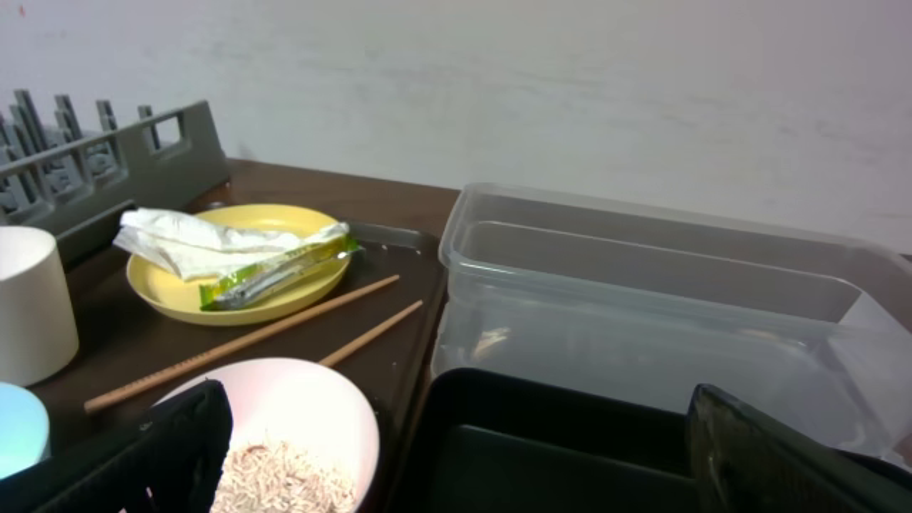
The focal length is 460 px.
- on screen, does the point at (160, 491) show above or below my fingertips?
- below
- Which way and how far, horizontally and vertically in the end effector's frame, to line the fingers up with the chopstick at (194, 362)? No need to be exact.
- 176 millimeters to the left, then 125 millimeters down
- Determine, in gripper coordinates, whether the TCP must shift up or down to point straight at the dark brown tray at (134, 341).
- down
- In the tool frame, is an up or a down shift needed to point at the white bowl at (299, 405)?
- down
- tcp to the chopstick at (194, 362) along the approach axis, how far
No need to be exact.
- 180 millimeters
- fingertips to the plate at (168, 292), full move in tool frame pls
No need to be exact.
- 233 millimeters to the left, then 113 millimeters down, then 255 millimeters forward
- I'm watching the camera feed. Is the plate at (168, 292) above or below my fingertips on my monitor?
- above
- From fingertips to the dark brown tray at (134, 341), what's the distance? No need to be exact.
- 326 millimeters
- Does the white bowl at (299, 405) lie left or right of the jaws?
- left
